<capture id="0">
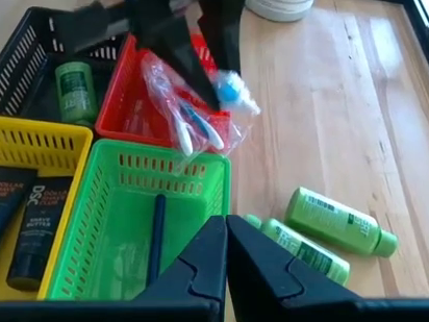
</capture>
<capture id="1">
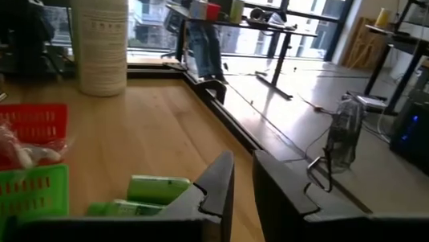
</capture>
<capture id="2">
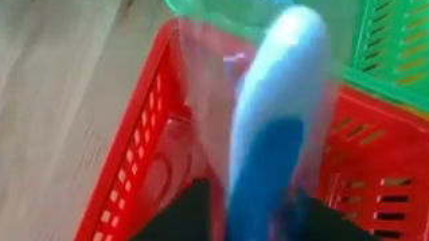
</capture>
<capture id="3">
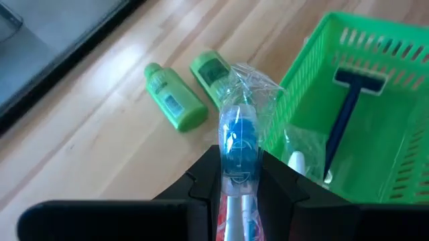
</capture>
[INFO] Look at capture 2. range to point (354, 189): 19.4 cm
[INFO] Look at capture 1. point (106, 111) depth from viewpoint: 53.1 cm
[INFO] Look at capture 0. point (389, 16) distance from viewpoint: 55.8 cm
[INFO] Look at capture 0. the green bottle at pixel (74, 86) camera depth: 34.0 cm
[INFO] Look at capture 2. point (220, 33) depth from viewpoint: 14.9 cm
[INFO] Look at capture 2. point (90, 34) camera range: 19.7 cm
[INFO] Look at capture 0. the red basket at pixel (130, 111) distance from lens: 36.2 cm
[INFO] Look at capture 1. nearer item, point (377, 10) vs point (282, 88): point (282, 88)
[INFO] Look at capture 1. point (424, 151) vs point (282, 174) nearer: point (282, 174)
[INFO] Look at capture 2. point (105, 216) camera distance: 13.4 cm
